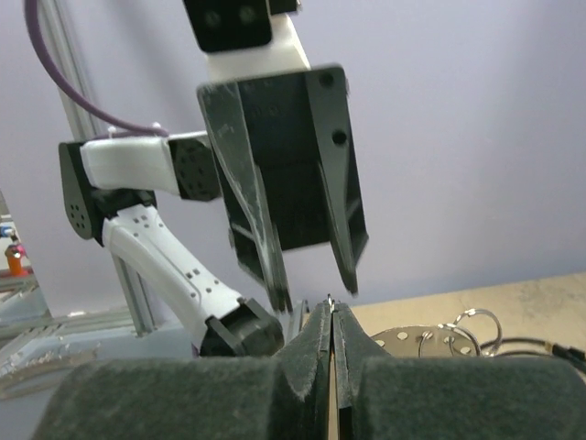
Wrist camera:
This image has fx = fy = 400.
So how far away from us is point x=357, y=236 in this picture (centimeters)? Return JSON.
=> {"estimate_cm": 23}
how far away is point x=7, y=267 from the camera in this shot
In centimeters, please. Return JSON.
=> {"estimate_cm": 144}
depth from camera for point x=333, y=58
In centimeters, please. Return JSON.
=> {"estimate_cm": 64}
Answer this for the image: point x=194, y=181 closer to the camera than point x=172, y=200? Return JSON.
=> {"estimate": true}
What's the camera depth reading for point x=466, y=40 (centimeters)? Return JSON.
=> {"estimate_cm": 62}
